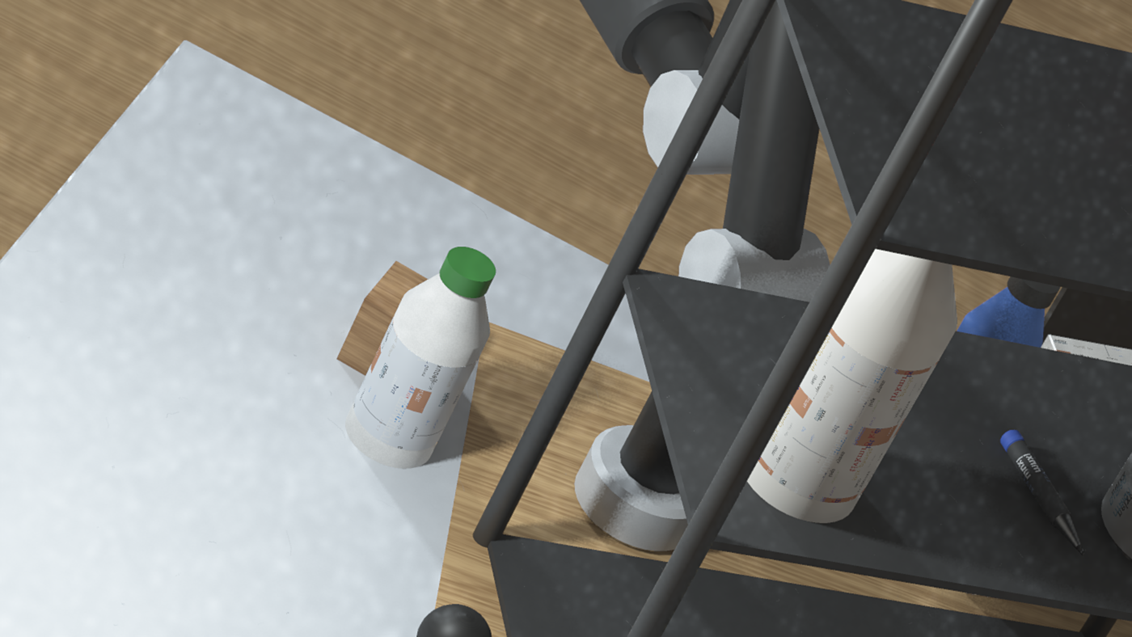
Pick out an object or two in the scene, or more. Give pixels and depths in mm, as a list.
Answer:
- bottle (424, 363): 2458 mm

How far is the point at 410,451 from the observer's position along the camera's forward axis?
8.201 feet

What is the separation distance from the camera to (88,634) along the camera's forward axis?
2.300 m

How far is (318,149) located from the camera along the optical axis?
2718 millimetres

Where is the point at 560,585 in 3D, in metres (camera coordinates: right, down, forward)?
(-0.003, 0.155, 2.472)

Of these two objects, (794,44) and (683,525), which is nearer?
(794,44)

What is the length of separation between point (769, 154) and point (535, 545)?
0.272 m

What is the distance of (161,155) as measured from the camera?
8.695 ft

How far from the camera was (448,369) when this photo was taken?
8.076ft

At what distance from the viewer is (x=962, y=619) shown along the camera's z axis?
8.504 ft

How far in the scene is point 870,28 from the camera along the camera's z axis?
2.237 m

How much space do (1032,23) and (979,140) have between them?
9.456 feet

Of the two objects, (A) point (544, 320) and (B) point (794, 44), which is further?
(A) point (544, 320)

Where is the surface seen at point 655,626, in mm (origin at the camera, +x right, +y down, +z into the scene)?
(47, 161, 2232)

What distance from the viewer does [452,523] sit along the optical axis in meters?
2.486

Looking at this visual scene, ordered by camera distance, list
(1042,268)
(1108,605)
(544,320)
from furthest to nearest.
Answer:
(544,320)
(1108,605)
(1042,268)

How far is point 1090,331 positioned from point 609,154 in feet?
2.261

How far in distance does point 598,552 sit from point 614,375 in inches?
7.08
